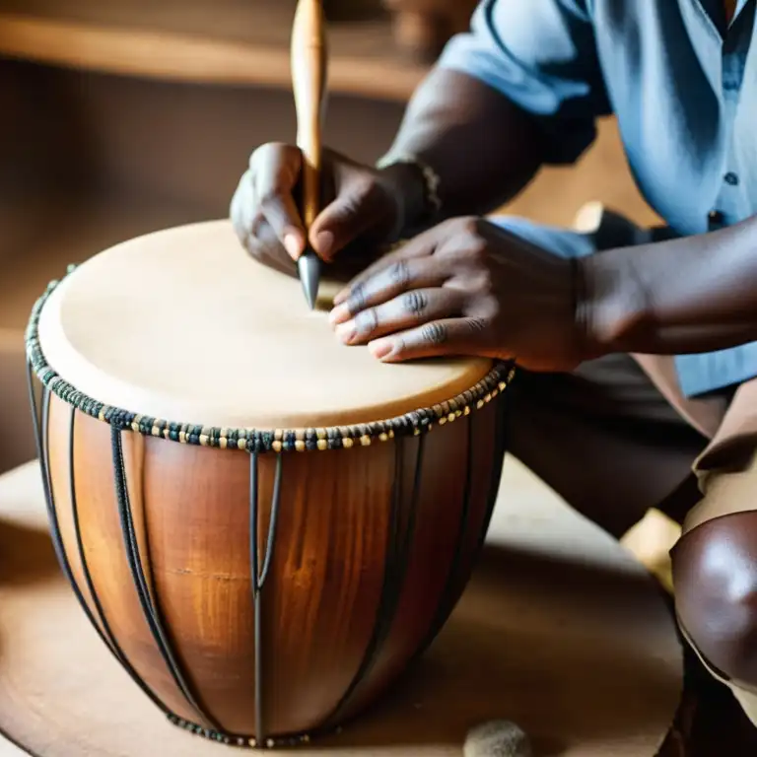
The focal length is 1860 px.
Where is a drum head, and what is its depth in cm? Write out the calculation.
Pixel: (223, 342)
Endpoints: (44, 303), (471, 387)
Span in pixels = sqrt((471 - 44)**2 + (387 - 303)**2) = 435 px
True span ~ 30.1 cm
Distance from the camera = focal length * true span / span in pixels = 1860 * 30.1 / 435 = 128.7 cm
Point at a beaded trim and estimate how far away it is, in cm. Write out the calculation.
Pixel: (254, 435)
Endpoints: (36, 375), (493, 398)
Span in pixels = sqrt((493 - 36)**2 + (398 - 375)**2) = 458 px
True span ~ 30.0 cm
Distance from the camera = focal length * true span / span in pixels = 1860 * 30.0 / 458 = 121.8 cm
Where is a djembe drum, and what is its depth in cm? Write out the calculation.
Pixel: (252, 484)
Endpoints: (91, 261), (393, 677)
Span in pixels = sqrt((393 - 91)**2 + (677 - 261)**2) = 514 px
True span ~ 35.7 cm
Distance from the camera = focal length * true span / span in pixels = 1860 * 35.7 / 514 = 129.2 cm
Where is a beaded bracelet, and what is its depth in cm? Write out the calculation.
Pixel: (415, 196)
Endpoints: (410, 158), (419, 233)
Span in pixels = sqrt((419 - 410)**2 + (233 - 158)**2) = 76 px
True span ~ 6.2 cm
Distance from the camera = focal length * true span / span in pixels = 1860 * 6.2 / 76 = 151.7 cm
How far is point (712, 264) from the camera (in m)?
1.322
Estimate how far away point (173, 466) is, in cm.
124.6
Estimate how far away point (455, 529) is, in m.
1.327
